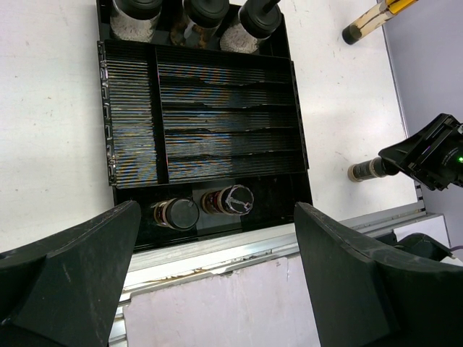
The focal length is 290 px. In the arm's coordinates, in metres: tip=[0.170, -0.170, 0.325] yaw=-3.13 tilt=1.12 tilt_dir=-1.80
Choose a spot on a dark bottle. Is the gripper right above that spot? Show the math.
Dark bottle: at (174, 213)
Spot straight below the gripper: (132, 219)
Gap right in the picture: about 0.034 m
Gap up in the picture: about 0.006 m
Picture right, in the arm's axes = (cos(yaw), sin(yaw)) = (cos(-3.13), sin(-3.13)) = (-1.000, -0.012)
Picture up, in the arm's axes = (-sin(yaw), cos(yaw)) = (0.012, -1.000)
Move = gap right * picture right + gap up * picture up = 0.034 * (-1.000, -0.012) + 0.006 * (0.012, -1.000) = (-0.034, -0.006) m
New position = tip + move = (0.170, -0.170) + (-0.034, -0.006) = (0.136, -0.176) m
Length of the move = sqrt((-0.034)^2 + (-0.006)^2) = 0.035 m
Lined up (within 0.02 m)? 0.035 >= 0.02, so no
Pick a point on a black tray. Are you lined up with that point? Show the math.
Black tray: at (201, 121)
Spot straight below the gripper: (132, 219)
Gap right in the picture: about 0.100 m
Gap up in the picture: about 0.166 m
Picture right, in the arm's axes = (cos(yaw), sin(yaw)) = (cos(-3.13), sin(-3.13)) = (-1.000, -0.012)
Picture up, in the arm's axes = (-sin(yaw), cos(yaw)) = (0.012, -1.000)
Move = gap right * picture right + gap up * picture up = 0.100 * (-1.000, -0.012) + 0.166 * (0.012, -1.000) = (-0.098, -0.167) m
New position = tip + move = (0.170, -0.170) + (-0.098, -0.167) = (0.072, -0.337) m
Length of the move = sqrt((-0.098)^2 + (-0.167)^2) = 0.194 m
Lined up (within 0.02 m)? 0.194 >= 0.02, so no
